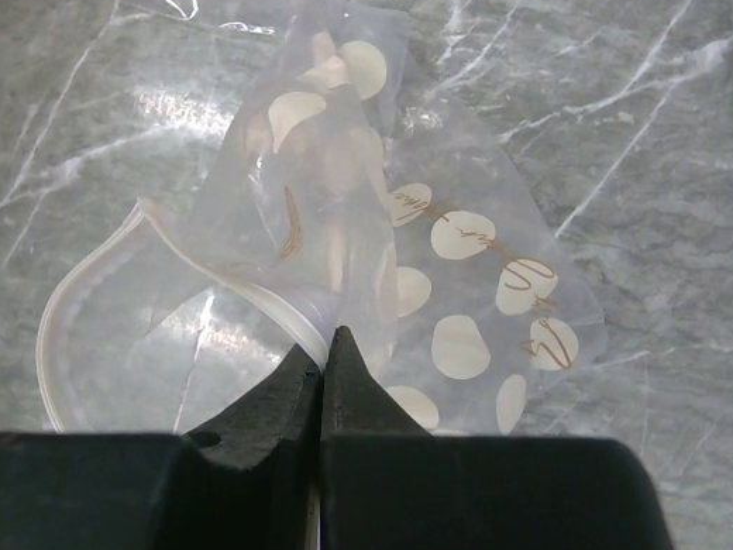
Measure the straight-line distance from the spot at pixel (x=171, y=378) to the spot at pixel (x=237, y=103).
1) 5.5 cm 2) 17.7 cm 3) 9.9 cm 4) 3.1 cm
2
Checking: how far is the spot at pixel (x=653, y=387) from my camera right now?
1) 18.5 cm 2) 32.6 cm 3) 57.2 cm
2
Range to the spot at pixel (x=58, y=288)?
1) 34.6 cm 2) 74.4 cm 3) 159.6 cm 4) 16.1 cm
1
